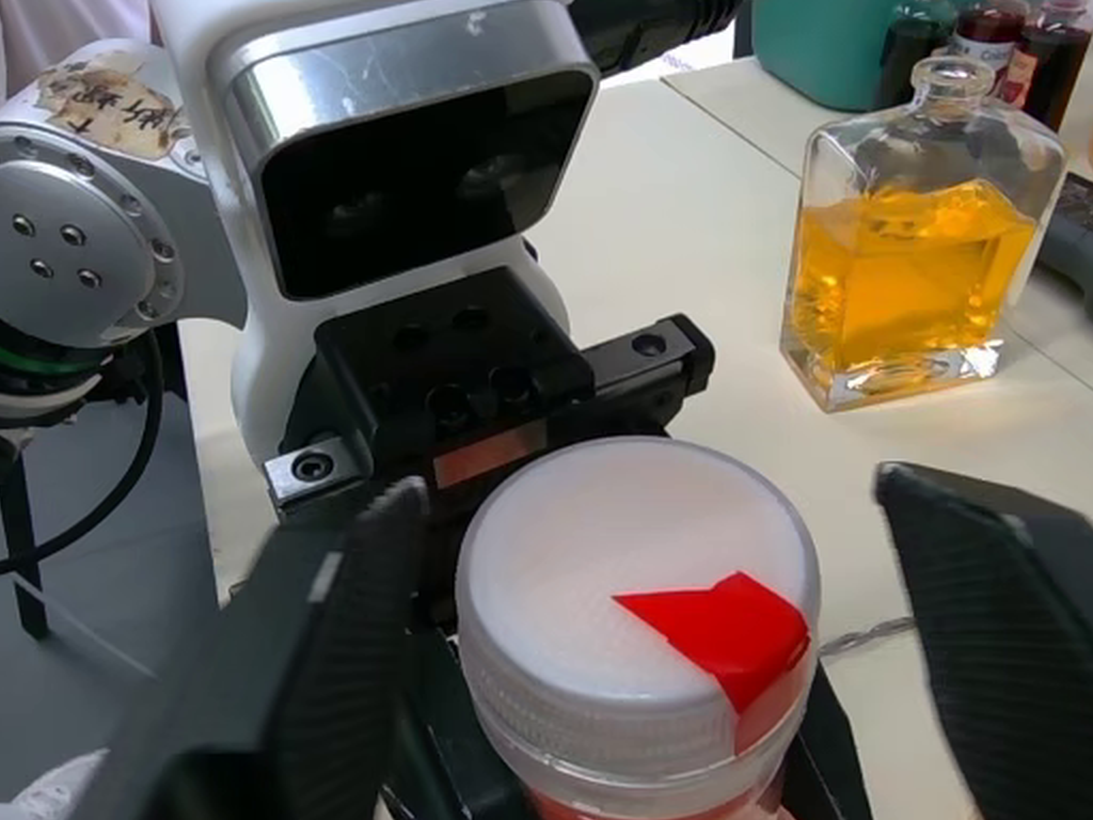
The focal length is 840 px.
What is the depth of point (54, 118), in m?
0.176
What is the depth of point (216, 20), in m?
0.085
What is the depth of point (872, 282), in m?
0.341
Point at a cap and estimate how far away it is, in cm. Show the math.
Location: (635, 594)
Edge pixels: (638, 438), (638, 818)
Apparent span = 818 - 438 = 380 px
Actual span ≈ 4.0 cm
Distance = focal length * actual span / apparent span = 840 * 4.0 / 380 = 8.8 cm
